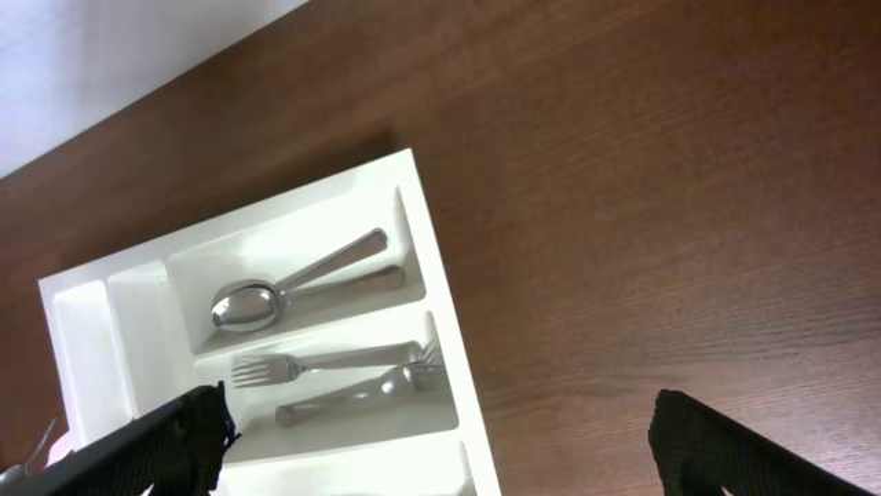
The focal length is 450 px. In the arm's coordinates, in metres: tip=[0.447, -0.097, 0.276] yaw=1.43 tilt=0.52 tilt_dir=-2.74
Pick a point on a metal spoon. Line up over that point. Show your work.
Metal spoon: at (245, 309)
Where the gripper would land: (535, 292)
Offset right in the image ≈ -0.267 m
Offset up in the image ≈ -0.023 m
Image right, in the arm's axes = (cos(yaw), sin(yaw)) = (cos(1.43), sin(1.43)) = (0.140, 0.990)
Image up, in the arm's axes = (-sin(yaw), cos(yaw)) = (-0.990, 0.140)
Move = offset right × image right + offset up × image up = -0.267 × (0.140, 0.990) + (-0.023) × (-0.990, 0.140) = (-0.015, -0.268) m
Target = tip + move = (0.447, -0.097) + (-0.015, -0.268) = (0.432, -0.365) m
Length of the move = √((-0.015)² + (-0.268)²) = 0.268 m
Lined up before moving (within 0.02 m)? 0.268 ≥ 0.02, so no
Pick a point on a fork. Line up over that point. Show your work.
Fork: at (270, 369)
Where the gripper would land: (535, 292)
Offset right in the image ≈ -0.250 m
Offset up in the image ≈ -0.082 m
Image right, in the arm's axes = (cos(yaw), sin(yaw)) = (cos(1.43), sin(1.43)) = (0.140, 0.990)
Image up, in the arm's axes = (-sin(yaw), cos(yaw)) = (-0.990, 0.140)
Move = offset right × image right + offset up × image up = -0.250 × (0.140, 0.990) + (-0.082) × (-0.990, 0.140) = (0.046, -0.259) m
Target = tip + move = (0.447, -0.097) + (0.046, -0.259) = (0.493, -0.356) m
Length of the move = √(0.046² + (-0.259)²) = 0.263 m
Lined up before moving (within 0.02 m)? 0.263 ≥ 0.02, so no
